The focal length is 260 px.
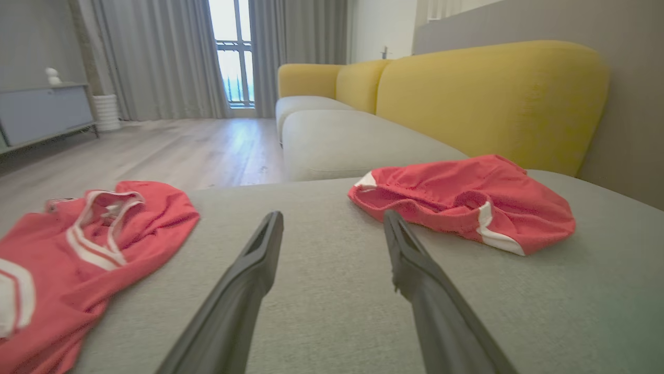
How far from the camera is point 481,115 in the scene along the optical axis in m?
0.82

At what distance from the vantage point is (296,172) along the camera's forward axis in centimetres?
73.9

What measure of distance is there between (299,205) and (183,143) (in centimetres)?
229.4

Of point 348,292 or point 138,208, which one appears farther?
point 138,208

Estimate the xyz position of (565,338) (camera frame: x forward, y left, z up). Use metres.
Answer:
(0.192, -0.190, -0.123)

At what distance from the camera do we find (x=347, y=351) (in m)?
0.18

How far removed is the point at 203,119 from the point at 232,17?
53.16 inches

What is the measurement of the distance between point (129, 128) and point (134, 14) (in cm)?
138.8

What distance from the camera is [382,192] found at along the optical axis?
341 millimetres

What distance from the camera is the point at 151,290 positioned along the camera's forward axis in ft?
0.73

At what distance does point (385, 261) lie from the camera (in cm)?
26.1

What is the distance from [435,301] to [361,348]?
14.8 cm

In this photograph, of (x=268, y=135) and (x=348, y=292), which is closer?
(x=348, y=292)

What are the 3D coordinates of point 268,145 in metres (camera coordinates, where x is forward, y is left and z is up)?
(2.260, 0.560, 0.361)

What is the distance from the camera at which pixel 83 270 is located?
21.0cm

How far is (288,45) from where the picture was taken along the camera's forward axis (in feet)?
11.18

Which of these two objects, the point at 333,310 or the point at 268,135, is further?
the point at 268,135

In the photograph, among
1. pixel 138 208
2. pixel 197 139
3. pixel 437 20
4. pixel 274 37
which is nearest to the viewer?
pixel 138 208

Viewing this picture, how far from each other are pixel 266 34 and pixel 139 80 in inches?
67.24

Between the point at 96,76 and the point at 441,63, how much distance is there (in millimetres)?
3287

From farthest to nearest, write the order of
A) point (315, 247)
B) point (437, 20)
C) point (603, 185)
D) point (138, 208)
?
1. point (437, 20)
2. point (603, 185)
3. point (138, 208)
4. point (315, 247)

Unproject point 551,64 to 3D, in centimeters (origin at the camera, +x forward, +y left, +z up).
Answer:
(65.2, -57.3, 32.1)

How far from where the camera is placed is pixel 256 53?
3.37 meters
